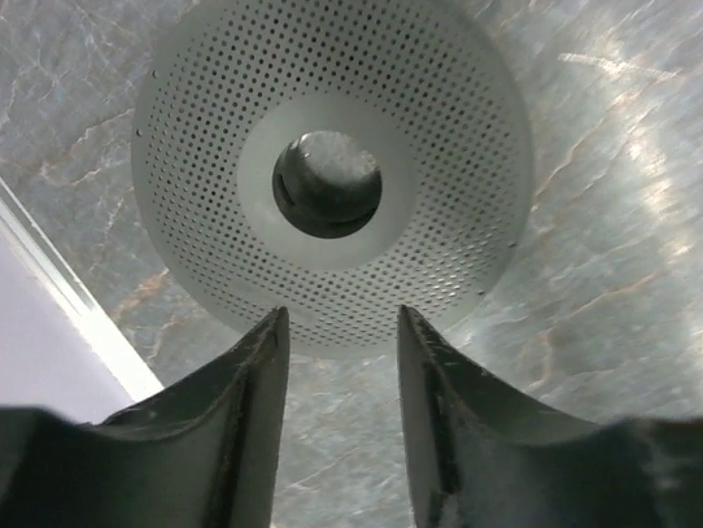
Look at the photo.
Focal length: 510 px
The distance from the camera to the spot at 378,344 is 284 millimeters.
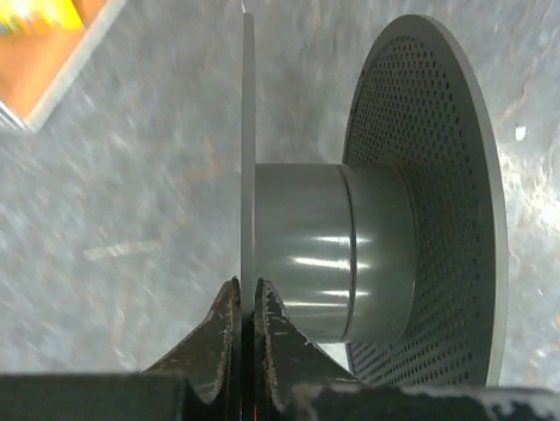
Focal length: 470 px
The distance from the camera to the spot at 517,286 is 331 millimeters.
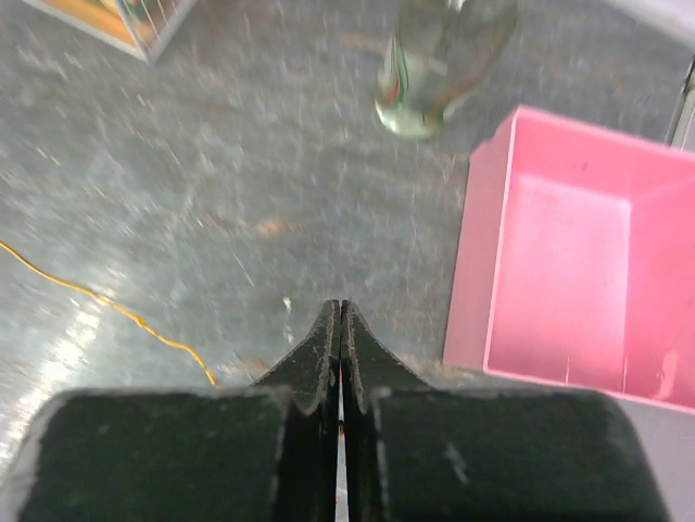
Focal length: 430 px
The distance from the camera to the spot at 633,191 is 337 millimeters.
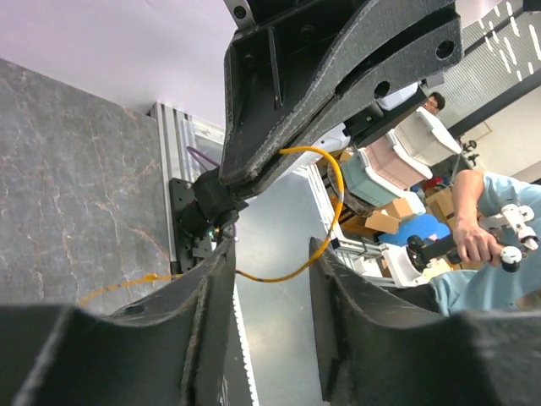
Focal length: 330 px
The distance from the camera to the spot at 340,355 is 76 millimeters.
